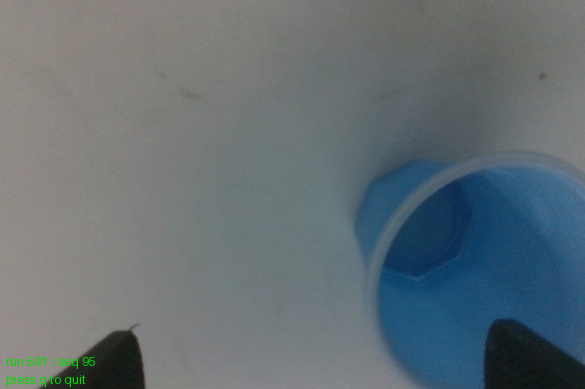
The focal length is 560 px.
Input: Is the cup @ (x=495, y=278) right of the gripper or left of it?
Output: right
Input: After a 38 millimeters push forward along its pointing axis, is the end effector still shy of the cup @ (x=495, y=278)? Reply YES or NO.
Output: YES
